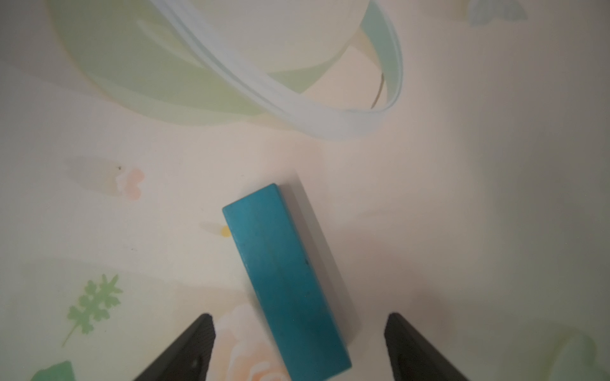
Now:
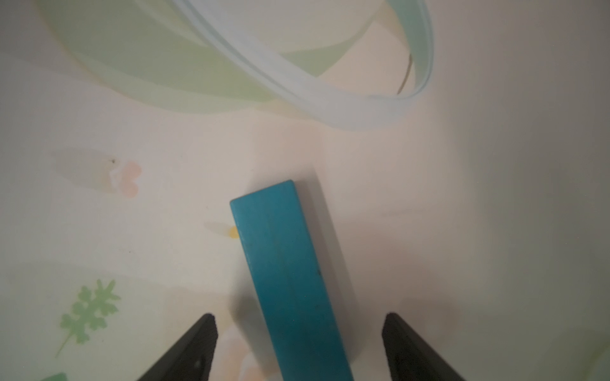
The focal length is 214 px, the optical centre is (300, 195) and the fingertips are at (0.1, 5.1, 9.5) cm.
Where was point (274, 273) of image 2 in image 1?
[267, 268]
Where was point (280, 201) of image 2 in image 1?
[266, 203]
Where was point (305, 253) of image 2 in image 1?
[294, 248]
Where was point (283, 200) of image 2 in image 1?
[269, 202]
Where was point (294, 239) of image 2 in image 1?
[283, 236]
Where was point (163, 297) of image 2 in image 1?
[162, 291]
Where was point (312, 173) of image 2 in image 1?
[295, 178]
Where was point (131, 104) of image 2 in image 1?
[134, 117]
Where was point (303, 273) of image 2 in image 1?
[290, 267]
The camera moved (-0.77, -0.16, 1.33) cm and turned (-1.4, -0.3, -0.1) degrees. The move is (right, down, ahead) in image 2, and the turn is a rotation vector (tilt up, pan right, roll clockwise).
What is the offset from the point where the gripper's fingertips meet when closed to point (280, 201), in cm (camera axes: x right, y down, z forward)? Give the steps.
In image 1: (266, 203)
Lens distortion: small
Corrected for the turn = (266, 203) rotated by (1.4, 0.3, 0.1) degrees = (267, 198)
Shift in x = 267 - 280 = -13 px
Pixels from centre = 267 - 300 = -33 px
Depth = (focal length · move right - pixels from centre · move ahead) / shift = (214 · (-0.77) - (-33) · 1.33) / (-13) = (-164.78 - (-43.89)) / (-13) = -120.89 / (-13) = 9.3 cm
Right of the camera = (x - centre x) · depth / focal length = (280 - 300) · 9.3 / 214 = -0.9 cm
Down from the camera = (y - centre y) · depth / focal length = (201 - 195) · 9.3 / 214 = 0.3 cm
Offset = (right, down, depth) - fingertips = (-0.9, 0.3, 9.3) - (0.1, 5.1, 9.5) = (-1.0, -4.8, -0.2) cm
Would closing now pinch that exact spot? no
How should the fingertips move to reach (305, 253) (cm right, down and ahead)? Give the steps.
In image 1: (294, 248)
Lens distortion: small
Corrected for the turn = (294, 248) rotated by (1.4, 0.3, 0.1) degrees = (295, 242)
Shift in y = 242 - 253 = -11 px
Pixels from centre = 242 - 195 = 47 px
Depth = (focal length · move down - pixels from centre · move ahead) / shift = (214 · (-0.16) - 47 · 1.33) / (-11) = (-34.24 - 62.51) / (-11) = -96.75 / (-11) = 8.8 cm
Right of the camera ≈ 0.2 cm
Down from the camera ≈ 2.2 cm
Offset = (right, down, depth) - fingertips = (0.2, 2.2, 8.8) - (0.1, 5.1, 9.5) = (0.1, -2.9, -0.7) cm
Would closing now pinch that exact spot? no
